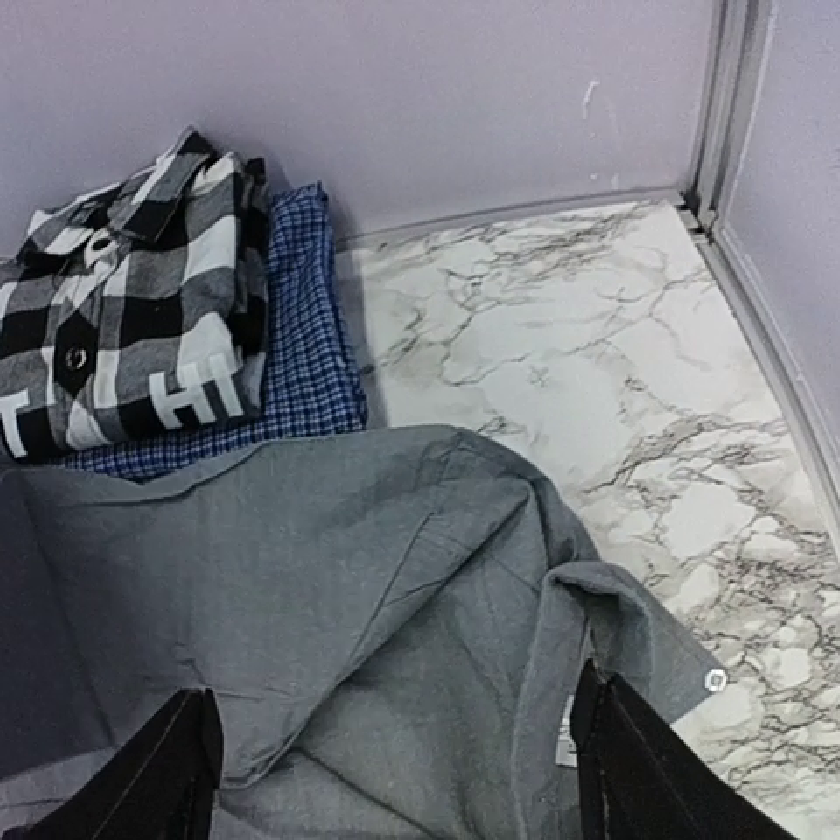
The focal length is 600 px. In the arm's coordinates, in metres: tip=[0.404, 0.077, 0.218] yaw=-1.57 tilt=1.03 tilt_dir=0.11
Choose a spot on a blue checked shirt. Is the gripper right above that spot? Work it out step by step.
Blue checked shirt: at (312, 377)
Spot straight below the gripper: (458, 740)
Gap right in the picture ≈ -0.061 m
Gap up in the picture ≈ 0.179 m
Picture right, in the arm's axes = (cos(yaw), sin(yaw)) = (cos(-1.57), sin(-1.57)) = (0.001, -1.000)
Picture up, in the arm's axes = (-sin(yaw), cos(yaw)) = (1.000, 0.001)
Move = gap right × picture right + gap up × picture up = -0.061 × (0.001, -1.000) + 0.179 × (1.000, 0.001) = (0.179, 0.061) m
Goal = tip + move = (0.404, 0.077) + (0.179, 0.061) = (0.583, 0.138) m
Length of the move = √(0.179² + 0.061²) = 0.189 m
Lined up (within 0.02 m)? 0.189 ≥ 0.02, so no
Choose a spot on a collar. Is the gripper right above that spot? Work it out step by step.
Collar: at (133, 209)
Spot straight below the gripper: (458, 740)
Gap right in the picture ≈ -0.170 m
Gap up in the picture ≈ 0.288 m
Picture right, in the arm's axes = (cos(yaw), sin(yaw)) = (cos(-1.57), sin(-1.57)) = (0.001, -1.000)
Picture up, in the arm's axes = (-sin(yaw), cos(yaw)) = (1.000, 0.001)
Move = gap right × picture right + gap up × picture up = -0.170 × (0.001, -1.000) + 0.288 × (1.000, 0.001) = (0.288, 0.170) m
Goal = tip + move = (0.404, 0.077) + (0.288, 0.170) = (0.692, 0.247) m
Length of the move = √(0.288² + 0.170²) = 0.334 m
Lined up (within 0.02 m)? 0.334 ≥ 0.02, so no
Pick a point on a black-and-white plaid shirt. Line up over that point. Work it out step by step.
Black-and-white plaid shirt: at (118, 331)
Spot straight below the gripper: (458, 740)
Gap right in the picture ≈ -0.162 m
Gap up in the picture ≈ 0.197 m
Picture right, in the arm's axes = (cos(yaw), sin(yaw)) = (cos(-1.57), sin(-1.57)) = (0.001, -1.000)
Picture up, in the arm's axes = (-sin(yaw), cos(yaw)) = (1.000, 0.001)
Move = gap right × picture right + gap up × picture up = -0.162 × (0.001, -1.000) + 0.197 × (1.000, 0.001) = (0.197, 0.162) m
Goal = tip + move = (0.404, 0.077) + (0.197, 0.162) = (0.601, 0.239) m
Length of the move = √(0.197² + 0.162²) = 0.255 m
Lined up before moving (within 0.02 m)? 0.255 ≥ 0.02, so no
